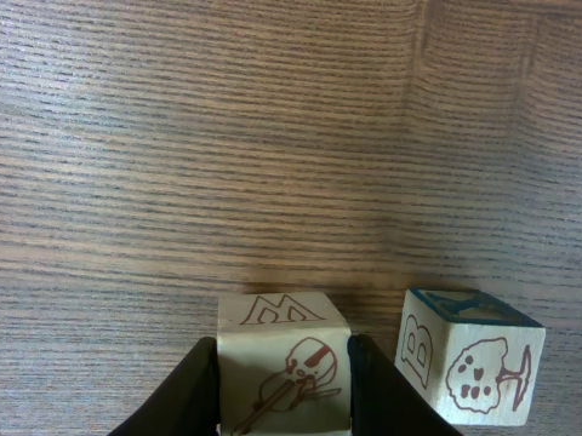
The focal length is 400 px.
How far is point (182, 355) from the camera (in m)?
0.13
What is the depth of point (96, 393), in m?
0.13
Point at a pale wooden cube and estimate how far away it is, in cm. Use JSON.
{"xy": [283, 331], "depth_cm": 8.7}
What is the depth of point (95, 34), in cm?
11.4
